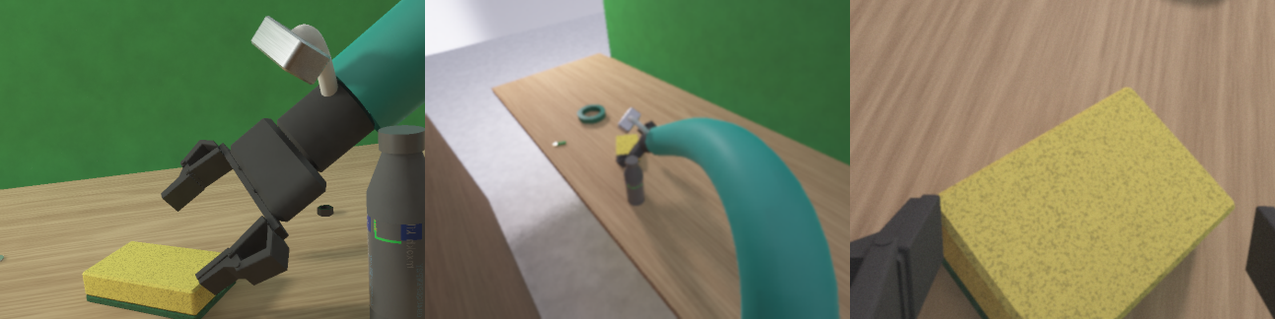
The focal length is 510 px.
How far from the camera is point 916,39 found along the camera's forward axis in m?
0.242

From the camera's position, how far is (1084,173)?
203mm

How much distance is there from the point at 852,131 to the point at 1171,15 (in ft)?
0.689

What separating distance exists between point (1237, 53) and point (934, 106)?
0.203m

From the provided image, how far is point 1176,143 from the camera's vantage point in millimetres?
229

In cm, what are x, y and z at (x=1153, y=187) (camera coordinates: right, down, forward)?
(3.8, 1.1, 21.2)

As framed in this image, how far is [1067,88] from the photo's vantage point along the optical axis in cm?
26.1

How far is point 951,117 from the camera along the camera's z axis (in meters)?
0.227

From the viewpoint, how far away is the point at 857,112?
0.212 metres

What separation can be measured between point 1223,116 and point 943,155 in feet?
0.538

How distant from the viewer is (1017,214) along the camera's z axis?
184 millimetres

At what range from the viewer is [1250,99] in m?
0.309

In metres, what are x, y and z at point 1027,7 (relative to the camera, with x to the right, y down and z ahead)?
(-0.019, -0.084, 0.280)

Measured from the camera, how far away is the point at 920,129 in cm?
21.9

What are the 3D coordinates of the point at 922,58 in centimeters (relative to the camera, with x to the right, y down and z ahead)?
(-6.6, -4.7, 23.8)
